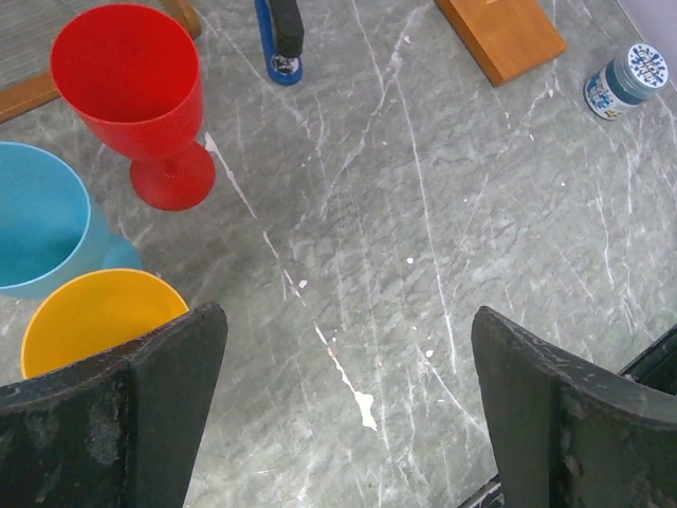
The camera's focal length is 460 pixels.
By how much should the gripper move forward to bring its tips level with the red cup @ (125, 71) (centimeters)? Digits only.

22.2

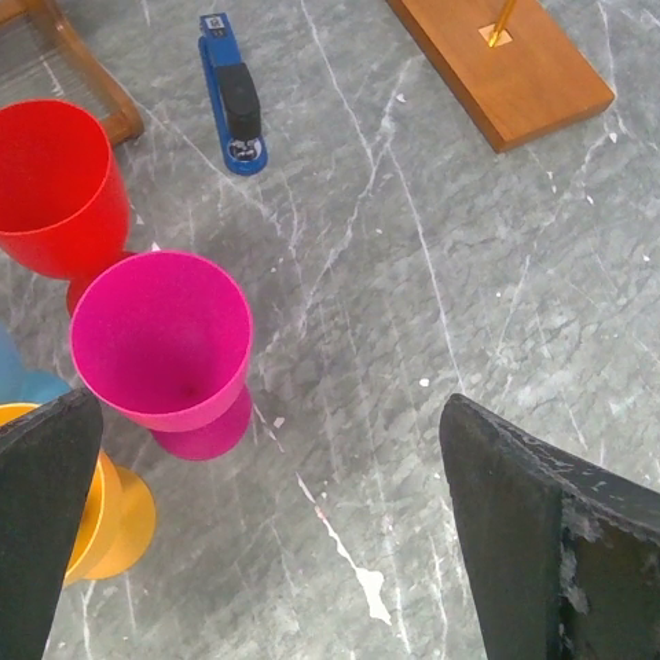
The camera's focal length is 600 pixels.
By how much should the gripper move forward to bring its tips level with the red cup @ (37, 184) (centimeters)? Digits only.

21.4

